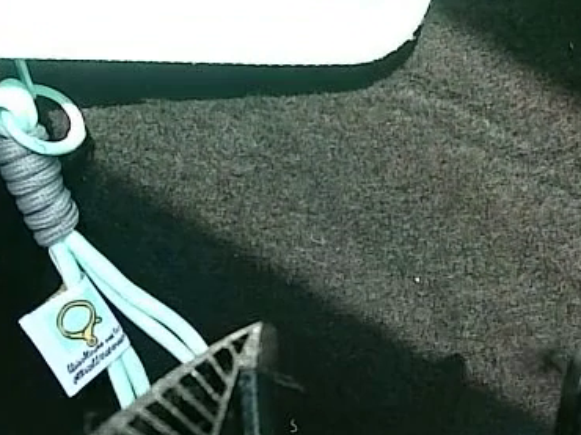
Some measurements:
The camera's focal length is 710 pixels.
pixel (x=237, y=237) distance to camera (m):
0.228
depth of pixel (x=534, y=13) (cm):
20.6
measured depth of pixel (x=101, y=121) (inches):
8.6
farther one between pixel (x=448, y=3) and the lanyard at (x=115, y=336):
lanyard at (x=115, y=336)
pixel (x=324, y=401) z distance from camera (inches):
9.7
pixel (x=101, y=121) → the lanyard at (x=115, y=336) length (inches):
2.8
